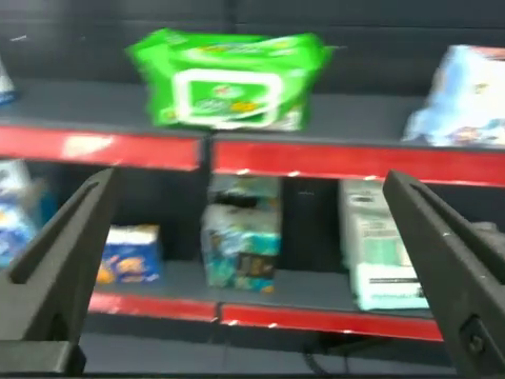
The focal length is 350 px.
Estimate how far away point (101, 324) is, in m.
0.99
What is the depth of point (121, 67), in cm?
58.8
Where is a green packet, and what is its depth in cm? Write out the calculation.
Position in the image: (229, 80)
Edges: (144, 77), (311, 83)
Span in pixels = sqrt((311 - 144)^2 + (83 - 77)^2) = 167 px
True span ≈ 19.6 cm
Distance from the camera = focal length * true span / span in pixels = 350 * 19.6 / 167 = 41.1 cm
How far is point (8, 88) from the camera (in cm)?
53.1
